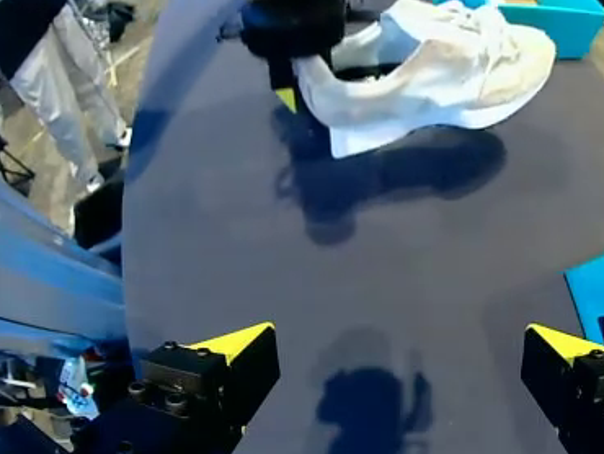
A straight line from the white shoe located at (428, 64) to the spot at pixel (466, 175) would be 25 centimeters long.
A straight line from the spot at pixel (237, 10) to the spot at pixel (273, 191) would be 48 centimeters long.
A straight line from the spot at pixel (506, 188) to the spot at pixel (565, 182) would be 11 centimeters long.
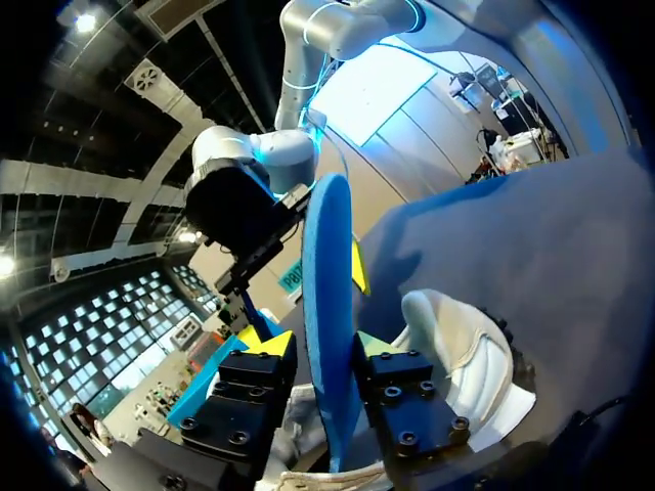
A straight line from the insole located at (324, 306) to the spot at pixel (265, 377) would be 4 centimeters long.
A straight line from the spot at pixel (480, 280) to the spot at pixel (343, 141) would be 211 centimeters long.
A straight line from the spot at pixel (394, 149) to the spot at pixel (482, 331) would be 233 centimeters long.
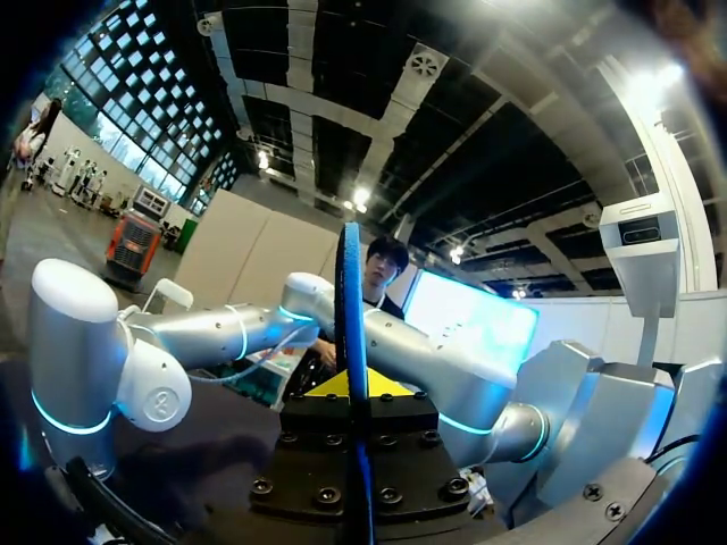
A straight line from the spot at pixel (203, 157) to the spot at pixel (501, 302) would be 997 centimeters long.
A straight line from the spot at pixel (306, 132) to the spot at pixel (250, 202) would be 557 centimeters long.
A straight line from the spot at pixel (362, 131) to the spot at pixel (208, 303) would be 580 centimeters long.
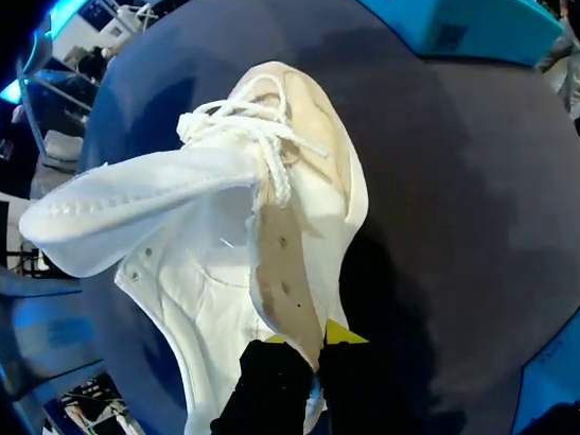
A straight line from the spot at pixel (470, 111) to the spot at pixel (138, 146) would be 43 centimeters long.
A straight line from the spot at pixel (375, 102) to the spot at pixel (361, 233) would be 13 centimeters long.
A straight line from the spot at pixel (462, 166) to the spot at pixel (435, 219) would be 7 centimeters long.
